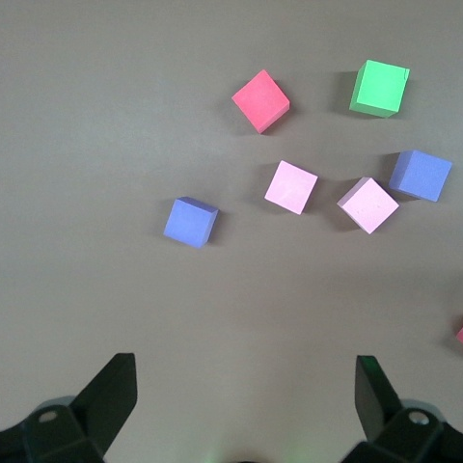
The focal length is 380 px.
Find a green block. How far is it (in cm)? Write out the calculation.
Location: (380, 81)
Endpoints: (355, 83), (402, 95)
Apparent size = sqrt((402 - 355)**2 + (95 - 83)**2) = 49 px
Physical size ~ 6.9 cm
Depth = focal length * physical size / apparent size = 380 * 6.9 / 49 = 53.5 cm
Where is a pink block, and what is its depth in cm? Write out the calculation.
Location: (260, 100)
Endpoints: (247, 82), (276, 119)
Apparent size = sqrt((276 - 247)**2 + (119 - 82)**2) = 47 px
Physical size ~ 6.5 cm
Depth = focal length * physical size / apparent size = 380 * 6.5 / 47 = 52.6 cm
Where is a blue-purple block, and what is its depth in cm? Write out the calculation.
Location: (422, 173)
Endpoints: (396, 166), (444, 183)
Apparent size = sqrt((444 - 396)**2 + (183 - 166)**2) = 51 px
Physical size ~ 7.5 cm
Depth = focal length * physical size / apparent size = 380 * 7.5 / 51 = 55.9 cm
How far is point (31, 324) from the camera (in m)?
0.670
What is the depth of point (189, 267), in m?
0.642
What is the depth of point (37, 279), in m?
0.656
